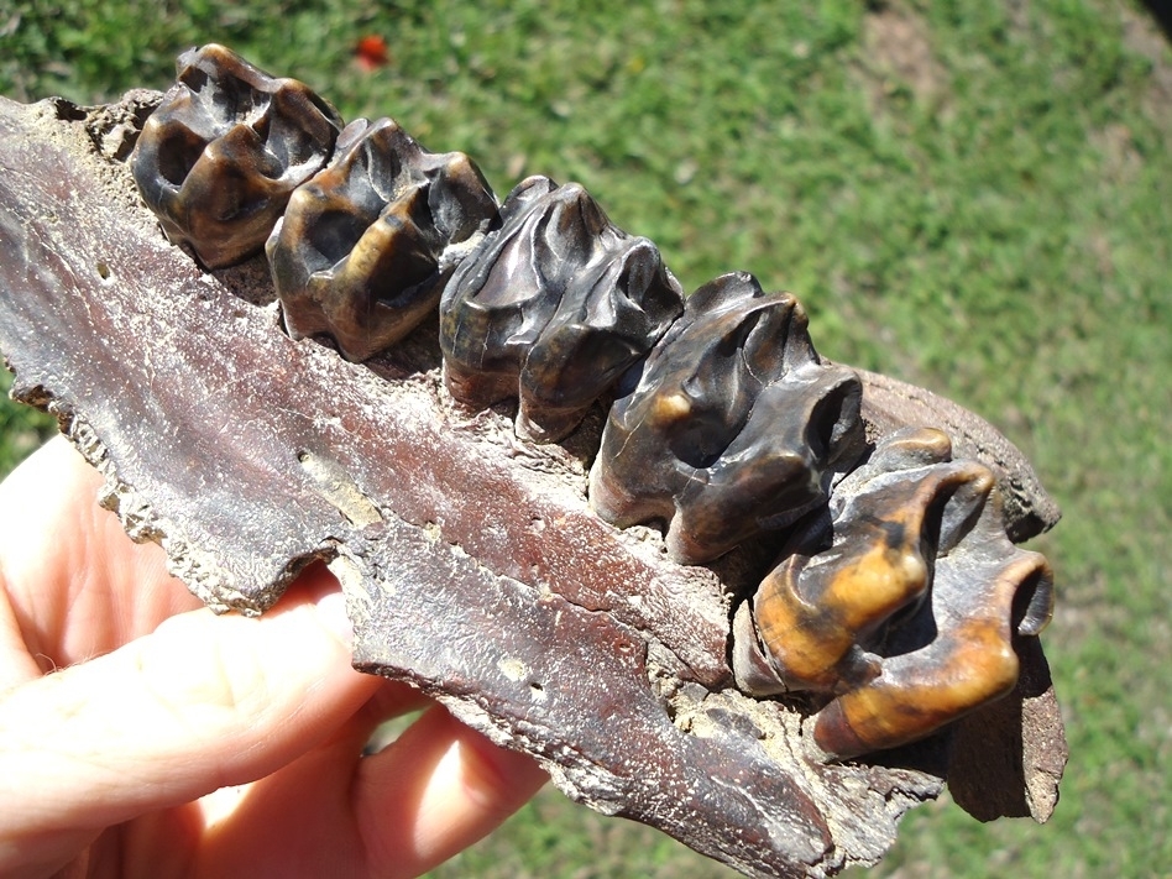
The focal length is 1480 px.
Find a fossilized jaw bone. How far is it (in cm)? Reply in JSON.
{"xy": [673, 418], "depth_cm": 15.3}
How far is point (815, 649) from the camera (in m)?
0.154
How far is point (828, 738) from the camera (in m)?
0.161
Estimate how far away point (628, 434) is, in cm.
15.8
